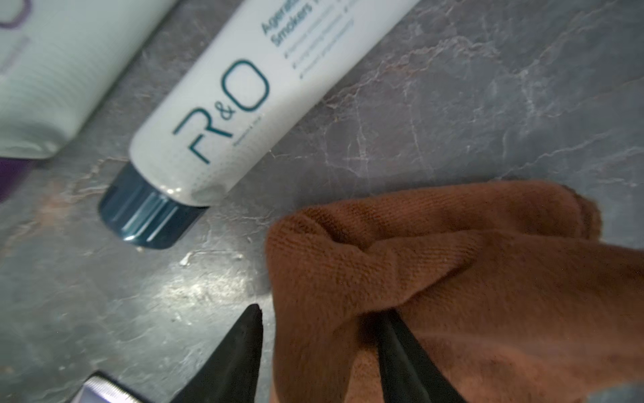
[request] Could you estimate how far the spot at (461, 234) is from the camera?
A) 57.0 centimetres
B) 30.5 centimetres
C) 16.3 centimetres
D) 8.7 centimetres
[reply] D
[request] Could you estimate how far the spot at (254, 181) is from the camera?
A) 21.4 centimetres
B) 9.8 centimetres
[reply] B
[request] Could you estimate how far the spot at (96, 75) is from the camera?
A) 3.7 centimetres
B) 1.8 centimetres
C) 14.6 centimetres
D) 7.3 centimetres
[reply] D
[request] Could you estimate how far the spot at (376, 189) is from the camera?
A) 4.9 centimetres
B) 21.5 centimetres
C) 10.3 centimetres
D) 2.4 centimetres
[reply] C
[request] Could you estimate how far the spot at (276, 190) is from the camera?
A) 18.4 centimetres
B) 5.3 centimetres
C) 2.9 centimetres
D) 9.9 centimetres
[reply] D
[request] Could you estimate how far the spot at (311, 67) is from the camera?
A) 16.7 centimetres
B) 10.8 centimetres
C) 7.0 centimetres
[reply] C
